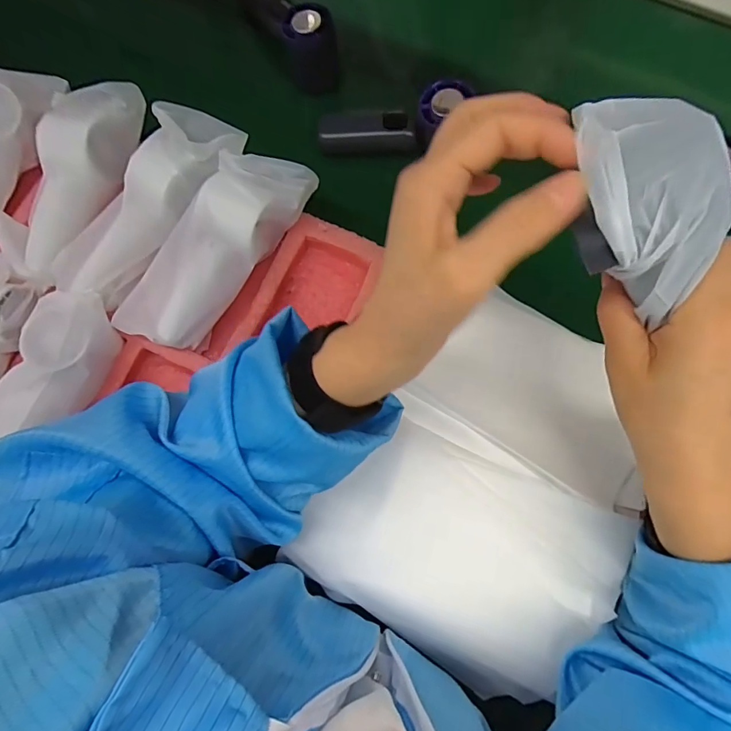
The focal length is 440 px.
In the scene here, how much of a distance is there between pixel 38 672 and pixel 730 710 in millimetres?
334

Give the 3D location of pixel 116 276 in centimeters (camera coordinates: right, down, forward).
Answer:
(-20.9, -7.4, 36.9)

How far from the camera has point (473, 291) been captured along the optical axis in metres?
0.18

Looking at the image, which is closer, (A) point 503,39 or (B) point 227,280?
(B) point 227,280

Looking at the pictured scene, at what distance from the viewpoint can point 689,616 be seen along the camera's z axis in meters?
0.26

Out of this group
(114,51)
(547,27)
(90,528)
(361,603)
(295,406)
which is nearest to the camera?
(90,528)

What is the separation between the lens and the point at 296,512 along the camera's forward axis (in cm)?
31.4

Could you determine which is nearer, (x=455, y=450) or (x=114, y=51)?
(x=455, y=450)

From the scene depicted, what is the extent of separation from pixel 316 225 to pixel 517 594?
0.35 metres

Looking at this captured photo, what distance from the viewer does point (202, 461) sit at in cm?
26.7

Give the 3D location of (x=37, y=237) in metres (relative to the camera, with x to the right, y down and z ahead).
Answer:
(-0.274, -0.107, 0.368)

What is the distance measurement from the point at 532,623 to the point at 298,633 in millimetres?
184

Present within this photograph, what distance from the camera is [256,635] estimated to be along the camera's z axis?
0.789ft

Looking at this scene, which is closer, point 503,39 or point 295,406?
point 295,406

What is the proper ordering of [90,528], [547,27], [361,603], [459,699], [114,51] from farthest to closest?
[547,27]
[114,51]
[361,603]
[459,699]
[90,528]

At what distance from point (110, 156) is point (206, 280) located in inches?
5.53

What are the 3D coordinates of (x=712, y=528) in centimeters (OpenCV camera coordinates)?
(19.1, 9.0, 24.2)

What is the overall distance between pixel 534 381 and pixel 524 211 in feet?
0.72

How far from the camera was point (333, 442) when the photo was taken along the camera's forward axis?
0.837 feet

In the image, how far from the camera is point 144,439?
0.873ft

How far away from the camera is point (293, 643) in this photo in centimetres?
25.9

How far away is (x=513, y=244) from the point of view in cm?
17.5

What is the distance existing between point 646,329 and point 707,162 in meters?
0.09
